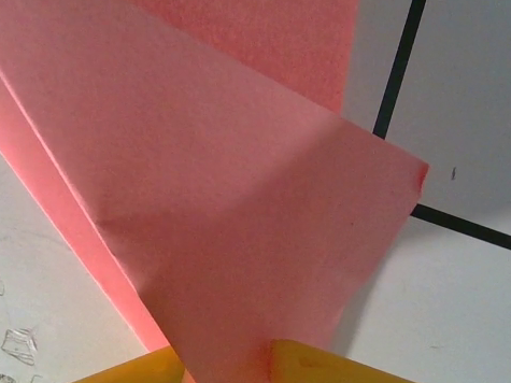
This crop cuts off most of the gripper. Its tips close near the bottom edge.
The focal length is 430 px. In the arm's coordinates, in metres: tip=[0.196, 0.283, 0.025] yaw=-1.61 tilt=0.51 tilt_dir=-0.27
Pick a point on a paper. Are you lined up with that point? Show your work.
Paper: pixel (228, 210)
Where the gripper would land: (222, 344)
Error right in the image ≈ -0.001 m
Error up in the image ≈ 0.034 m
Image right, in the arm's axes = (cos(yaw), sin(yaw)) = (cos(-1.61), sin(-1.61)) = (-0.039, -0.999)
Image up, in the arm's axes = (-sin(yaw), cos(yaw)) = (0.999, -0.039)
Move = error right × image right + error up × image up = -0.001 × (-0.039, -0.999) + 0.034 × (0.999, -0.039) = (0.034, 0.000) m
Target = tip + move = (0.196, 0.283) + (0.034, 0.000) = (0.230, 0.283) m
Distance to move = √(0.034² + 0.000²) = 0.034 m
Lined up (within 0.02 m)? 0.034 ≥ 0.02, so no
